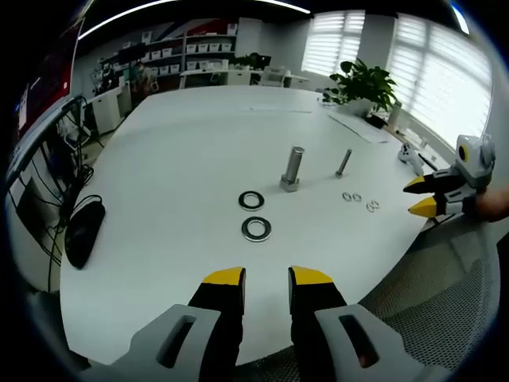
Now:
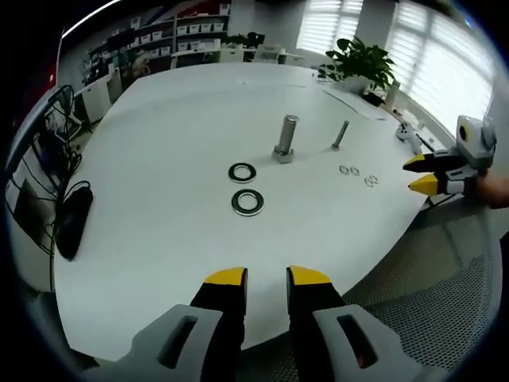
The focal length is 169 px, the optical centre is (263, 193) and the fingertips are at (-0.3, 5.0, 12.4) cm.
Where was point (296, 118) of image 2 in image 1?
[302, 149]
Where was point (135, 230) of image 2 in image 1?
[147, 248]
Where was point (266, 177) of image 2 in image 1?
[274, 205]
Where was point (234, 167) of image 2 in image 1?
[243, 195]
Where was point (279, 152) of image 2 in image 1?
[286, 181]
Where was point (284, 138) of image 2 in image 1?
[290, 168]
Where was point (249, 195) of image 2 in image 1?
[258, 222]
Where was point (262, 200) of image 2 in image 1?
[270, 227]
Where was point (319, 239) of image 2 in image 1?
[322, 262]
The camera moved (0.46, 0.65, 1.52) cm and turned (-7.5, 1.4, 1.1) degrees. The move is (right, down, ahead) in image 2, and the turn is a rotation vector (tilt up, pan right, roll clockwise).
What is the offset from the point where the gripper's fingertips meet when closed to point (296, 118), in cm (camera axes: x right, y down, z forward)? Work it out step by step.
In image 1: (302, 149)
Lens distortion: small
Corrected for the turn = (302, 149) rotated by (7.5, -1.4, -1.1) degrees = (298, 124)
Parallax in y = 124 − 118 = 6 px, too small to triangulate
Estimated depth ≈ 19.8 cm
Right of the camera ≈ 4.2 cm
Down from the camera ≈ -9.6 cm
Offset = (right, down, depth) − fingertips = (4.2, -9.6, 19.8) − (-0.3, 5.0, 12.4) = (4.5, -14.6, 7.4) cm
Between the fingers? no
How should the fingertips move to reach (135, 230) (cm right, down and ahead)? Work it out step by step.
In image 1: (147, 248)
Lens distortion: too large to triangulate
Estimated depth ≈ 14.6 cm
Right of the camera ≈ -14.4 cm
Down from the camera ≈ 4.2 cm
Offset = (right, down, depth) − fingertips = (-14.4, 4.2, 14.6) − (-0.3, 5.0, 12.4) = (-14.1, -0.8, 2.2) cm
Between the fingers? no
